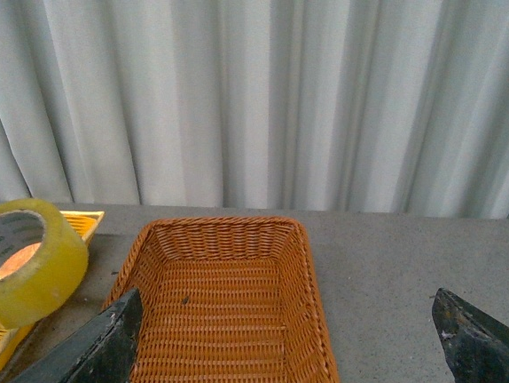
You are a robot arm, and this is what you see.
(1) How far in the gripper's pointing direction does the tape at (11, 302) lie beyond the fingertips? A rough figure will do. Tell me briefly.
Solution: Approximately 0.16m.
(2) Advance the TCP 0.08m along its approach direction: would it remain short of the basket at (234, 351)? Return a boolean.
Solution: True
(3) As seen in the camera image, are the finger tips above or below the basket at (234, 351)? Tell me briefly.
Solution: In the camera image, the finger tips are above the basket at (234, 351).
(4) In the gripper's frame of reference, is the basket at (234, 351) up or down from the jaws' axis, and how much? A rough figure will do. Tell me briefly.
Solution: A correction of 0.26m down.
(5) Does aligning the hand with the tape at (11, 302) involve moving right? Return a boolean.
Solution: False
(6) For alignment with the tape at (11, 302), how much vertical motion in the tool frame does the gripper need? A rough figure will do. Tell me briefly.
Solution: About 0.15m down.
